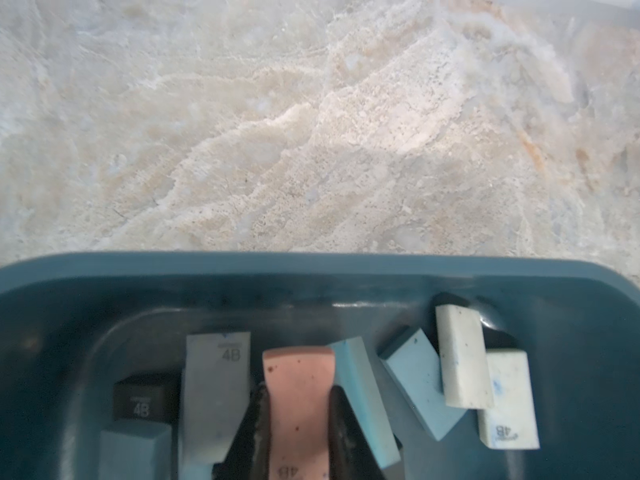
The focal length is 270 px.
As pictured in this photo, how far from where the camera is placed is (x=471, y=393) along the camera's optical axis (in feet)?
0.427

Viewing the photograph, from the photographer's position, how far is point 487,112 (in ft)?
0.608

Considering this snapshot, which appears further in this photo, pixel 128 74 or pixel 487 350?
pixel 487 350

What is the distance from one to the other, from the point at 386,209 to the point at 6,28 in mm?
202

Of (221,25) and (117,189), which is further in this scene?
(221,25)

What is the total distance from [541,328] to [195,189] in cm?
18.1

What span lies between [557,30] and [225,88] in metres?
0.244

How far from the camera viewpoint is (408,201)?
0.161 m

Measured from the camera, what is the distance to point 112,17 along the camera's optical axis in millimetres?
129

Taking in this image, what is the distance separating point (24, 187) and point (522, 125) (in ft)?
0.926

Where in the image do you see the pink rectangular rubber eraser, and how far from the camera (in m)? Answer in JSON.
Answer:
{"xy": [298, 370], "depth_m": 0.090}

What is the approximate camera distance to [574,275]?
0.318ft

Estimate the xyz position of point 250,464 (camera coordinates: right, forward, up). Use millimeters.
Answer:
(-16, 60, -48)

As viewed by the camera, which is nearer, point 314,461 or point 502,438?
point 314,461

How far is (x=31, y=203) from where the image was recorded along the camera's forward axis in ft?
0.361

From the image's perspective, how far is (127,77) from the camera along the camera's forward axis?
0.127m

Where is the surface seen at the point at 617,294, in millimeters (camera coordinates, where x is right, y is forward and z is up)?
(104, 103, -18)

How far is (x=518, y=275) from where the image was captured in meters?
0.090
